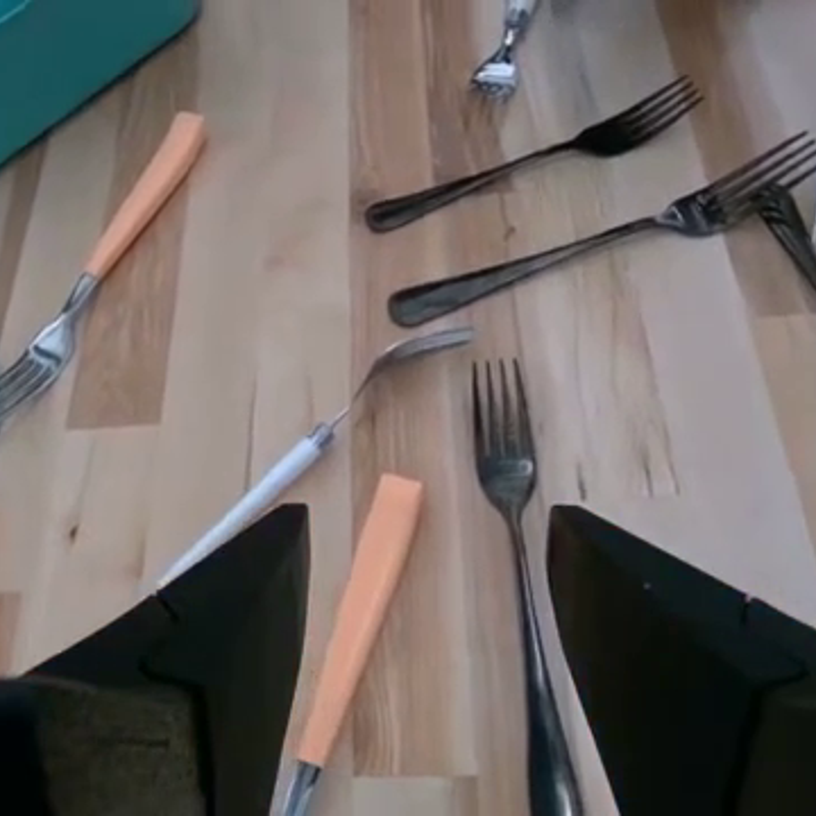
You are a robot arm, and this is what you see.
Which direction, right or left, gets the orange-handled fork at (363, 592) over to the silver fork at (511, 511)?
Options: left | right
right
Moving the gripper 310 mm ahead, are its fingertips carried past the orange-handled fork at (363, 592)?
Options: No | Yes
Yes
